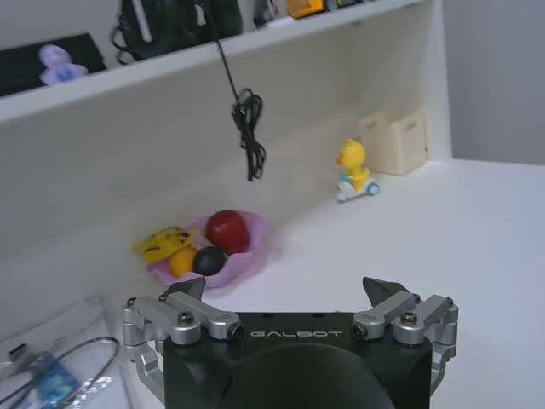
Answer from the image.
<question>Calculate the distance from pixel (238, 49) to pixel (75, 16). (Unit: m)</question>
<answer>0.297</answer>
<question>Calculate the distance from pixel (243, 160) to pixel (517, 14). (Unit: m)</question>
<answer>0.635</answer>
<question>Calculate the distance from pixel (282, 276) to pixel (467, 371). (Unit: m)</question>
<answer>0.279</answer>
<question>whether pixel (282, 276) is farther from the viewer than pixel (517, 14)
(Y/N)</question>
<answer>N.</answer>
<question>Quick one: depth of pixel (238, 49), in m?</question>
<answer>0.419</answer>
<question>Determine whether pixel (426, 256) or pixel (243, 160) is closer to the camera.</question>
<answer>pixel (426, 256)</answer>
